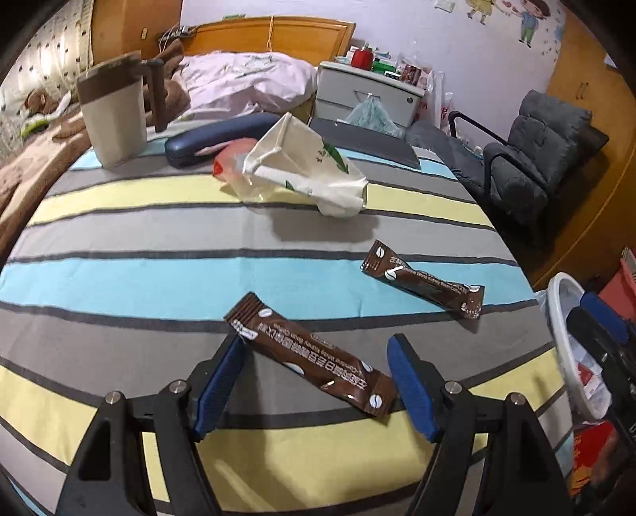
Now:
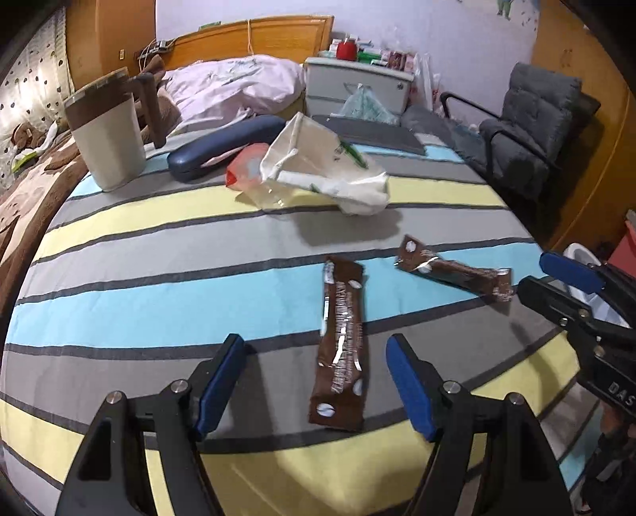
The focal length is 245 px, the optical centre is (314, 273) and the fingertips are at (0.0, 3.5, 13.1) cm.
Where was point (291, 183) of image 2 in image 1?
[268, 179]
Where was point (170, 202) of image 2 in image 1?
[161, 185]
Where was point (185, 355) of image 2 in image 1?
[148, 327]
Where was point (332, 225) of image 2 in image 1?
[307, 223]
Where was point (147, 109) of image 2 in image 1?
[153, 95]
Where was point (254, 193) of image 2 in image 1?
[237, 185]
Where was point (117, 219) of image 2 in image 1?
[110, 195]
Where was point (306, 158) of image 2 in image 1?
[289, 156]
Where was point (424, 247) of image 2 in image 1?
[394, 255]
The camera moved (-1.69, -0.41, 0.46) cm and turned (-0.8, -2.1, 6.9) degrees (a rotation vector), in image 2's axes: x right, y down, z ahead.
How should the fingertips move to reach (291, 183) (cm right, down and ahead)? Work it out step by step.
Same point in image 1: (268, 179)
Lens distortion: too large to triangulate
Depth by eye ≈ 13.7 cm
Right of the camera ≈ -1.3 cm
Down from the camera ≈ -5.3 cm
Offset = (right, down, depth) - fingertips = (-1.3, -5.3, 13.7) - (0.0, 3.5, 13.1) = (-1.3, -8.8, 0.6) cm
Between the fingers? no
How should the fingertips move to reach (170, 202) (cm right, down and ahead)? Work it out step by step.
Same point in image 1: (161, 185)
Lens distortion: too large to triangulate
Depth by eye ≈ 18.5 cm
Right of the camera ≈ -12.8 cm
Down from the camera ≈ -6.3 cm
Offset = (right, down, depth) - fingertips = (-12.8, -6.3, 18.5) - (0.0, 3.5, 13.1) = (-12.8, -9.8, 5.4) cm
Between the fingers? no
